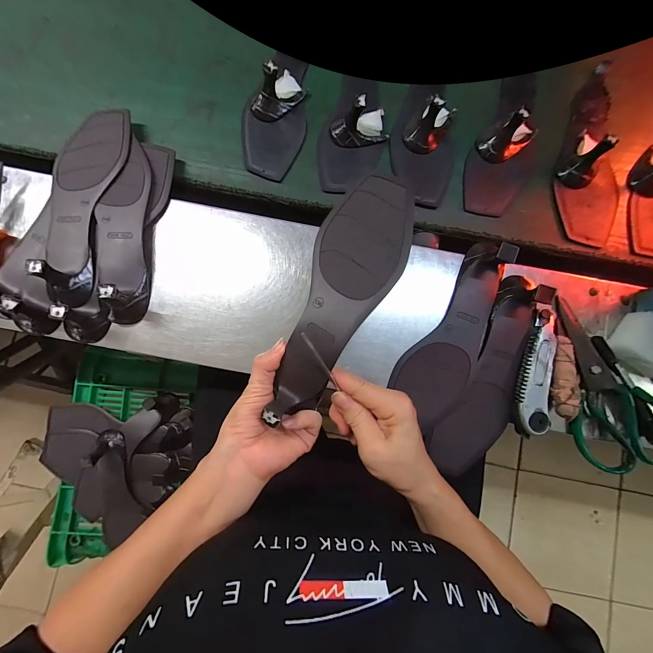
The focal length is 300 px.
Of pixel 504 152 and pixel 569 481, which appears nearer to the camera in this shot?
pixel 504 152

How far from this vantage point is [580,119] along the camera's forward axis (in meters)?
0.419

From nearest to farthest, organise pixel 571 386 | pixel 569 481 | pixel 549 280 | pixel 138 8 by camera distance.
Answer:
pixel 571 386 → pixel 549 280 → pixel 138 8 → pixel 569 481

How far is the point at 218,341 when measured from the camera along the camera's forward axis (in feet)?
1.185

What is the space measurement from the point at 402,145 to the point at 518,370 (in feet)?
1.083

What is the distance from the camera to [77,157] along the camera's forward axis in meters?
0.364

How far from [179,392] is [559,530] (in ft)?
4.965

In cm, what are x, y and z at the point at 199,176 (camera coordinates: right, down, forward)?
(-17.3, -20.4, 40.1)

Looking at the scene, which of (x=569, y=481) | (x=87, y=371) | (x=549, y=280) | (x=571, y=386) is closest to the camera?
(x=571, y=386)

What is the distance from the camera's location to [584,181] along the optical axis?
1.337 ft

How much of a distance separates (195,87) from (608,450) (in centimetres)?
70.5

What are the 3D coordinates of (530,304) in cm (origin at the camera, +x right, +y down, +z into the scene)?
(25.0, -2.7, 36.1)

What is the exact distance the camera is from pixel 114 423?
0.531 metres

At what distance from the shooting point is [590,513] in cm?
116.6

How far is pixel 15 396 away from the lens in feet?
3.771

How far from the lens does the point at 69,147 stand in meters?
0.369

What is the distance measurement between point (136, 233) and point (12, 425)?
1.371 meters

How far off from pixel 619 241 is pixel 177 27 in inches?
26.79

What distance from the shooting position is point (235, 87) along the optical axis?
41.6 centimetres

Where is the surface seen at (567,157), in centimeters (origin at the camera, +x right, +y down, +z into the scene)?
(33.3, -23.4, 40.9)

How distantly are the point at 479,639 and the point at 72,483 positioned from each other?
2.132 feet

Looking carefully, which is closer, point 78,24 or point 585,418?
point 585,418

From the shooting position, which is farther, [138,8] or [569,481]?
[569,481]
